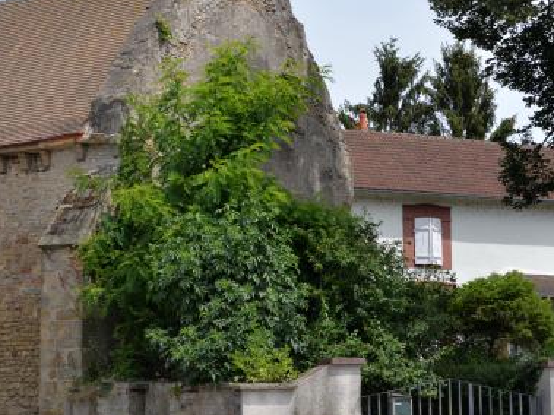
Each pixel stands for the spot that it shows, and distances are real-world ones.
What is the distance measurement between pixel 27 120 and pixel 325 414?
291 inches

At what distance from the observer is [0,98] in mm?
22297

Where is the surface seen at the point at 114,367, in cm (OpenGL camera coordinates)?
(-210, -207, -1839)

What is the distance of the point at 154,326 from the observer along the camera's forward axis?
1791cm

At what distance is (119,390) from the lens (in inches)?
700

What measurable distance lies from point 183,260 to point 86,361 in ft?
7.90

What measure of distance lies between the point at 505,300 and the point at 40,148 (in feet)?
48.2

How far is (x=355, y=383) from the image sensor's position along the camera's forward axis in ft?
54.0

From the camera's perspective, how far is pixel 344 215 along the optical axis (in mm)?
19247

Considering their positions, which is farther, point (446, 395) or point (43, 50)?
point (43, 50)

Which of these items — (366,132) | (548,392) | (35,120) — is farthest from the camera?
(366,132)

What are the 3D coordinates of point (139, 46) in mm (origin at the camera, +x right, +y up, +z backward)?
(-1996, 2348, -20623)

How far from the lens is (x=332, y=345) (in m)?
17.8

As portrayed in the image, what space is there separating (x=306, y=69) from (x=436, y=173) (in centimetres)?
1609

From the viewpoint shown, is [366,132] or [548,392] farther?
[366,132]

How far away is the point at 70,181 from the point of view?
1988 cm

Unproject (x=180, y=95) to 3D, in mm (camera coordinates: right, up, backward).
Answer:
(-1311, 1520, -19326)

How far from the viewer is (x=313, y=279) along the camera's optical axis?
18692 millimetres

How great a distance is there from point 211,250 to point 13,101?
6.04 meters

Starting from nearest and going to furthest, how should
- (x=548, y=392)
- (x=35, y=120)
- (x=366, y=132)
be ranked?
(x=548, y=392), (x=35, y=120), (x=366, y=132)

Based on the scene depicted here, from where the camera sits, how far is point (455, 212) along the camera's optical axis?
3801cm

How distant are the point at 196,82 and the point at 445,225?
17866mm
